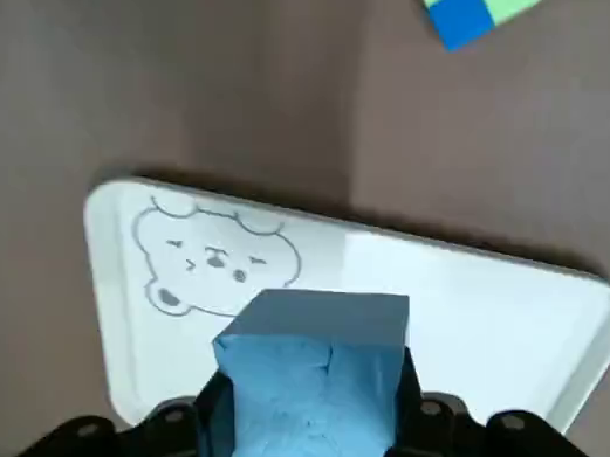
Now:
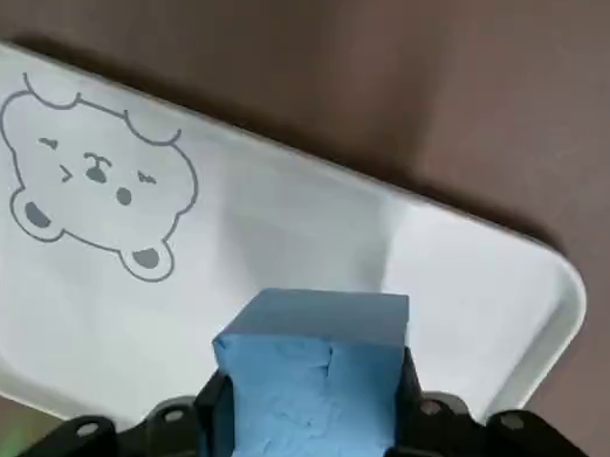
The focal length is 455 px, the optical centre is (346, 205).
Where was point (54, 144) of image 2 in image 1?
[179, 244]
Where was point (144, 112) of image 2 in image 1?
[251, 213]
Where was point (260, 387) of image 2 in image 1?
moved
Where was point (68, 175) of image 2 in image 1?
[192, 265]
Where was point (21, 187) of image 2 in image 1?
[154, 278]
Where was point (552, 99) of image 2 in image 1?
[583, 166]
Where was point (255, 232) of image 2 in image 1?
[350, 290]
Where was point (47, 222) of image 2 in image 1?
[177, 301]
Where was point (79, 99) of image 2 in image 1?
[197, 209]
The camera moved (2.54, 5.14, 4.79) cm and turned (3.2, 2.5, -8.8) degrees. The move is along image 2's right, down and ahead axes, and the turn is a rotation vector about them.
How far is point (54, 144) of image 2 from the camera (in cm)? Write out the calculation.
In image 1: (179, 244)
Lens distortion: small
With the camera's turn undone = (179, 244) rotated by (-3.2, -2.5, 8.8) degrees = (149, 242)
Disparity in y = 242 - 144 = 98 px
Pixels from centre = 242 - 205 = 37 px
Depth = (focal length × move down - pixels from centre × move ahead) / disparity = (455 × 5.14 - 37 × 4.79) / 98 = (2338.7 - 177.23) / 98 = 2161.47 / 98 = 22.1 cm
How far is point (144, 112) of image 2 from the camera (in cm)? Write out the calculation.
In image 1: (251, 213)
Lens distortion: small
With the camera's turn undone = (251, 213) rotated by (-3.2, -2.5, 8.8) degrees = (228, 222)
Disparity in y = 222 - 112 = 110 px
Pixels from centre = 222 - 205 = 17 px
Depth = (focal length × move down - pixels from centre × move ahead) / disparity = (455 × 5.14 - 17 × 4.79) / 110 = (2338.7 - 81.43) / 110 = 2257.27 / 110 = 20.5 cm
